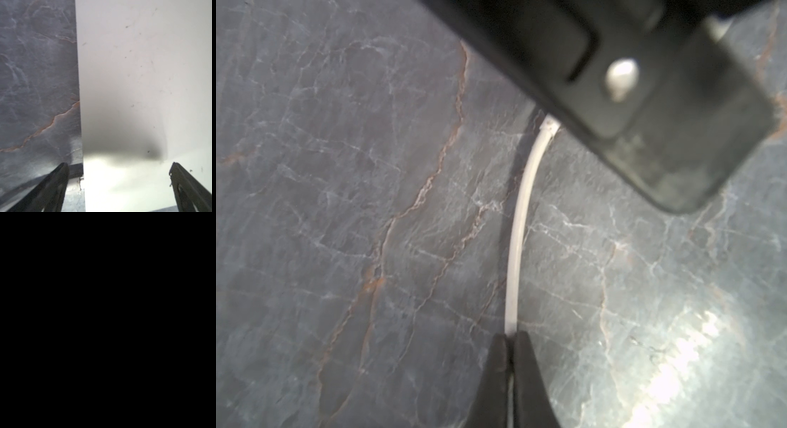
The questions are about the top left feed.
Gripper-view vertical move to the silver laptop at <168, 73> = up
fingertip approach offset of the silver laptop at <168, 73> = 1.4 inches
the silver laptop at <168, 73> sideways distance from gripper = right 1.6 inches
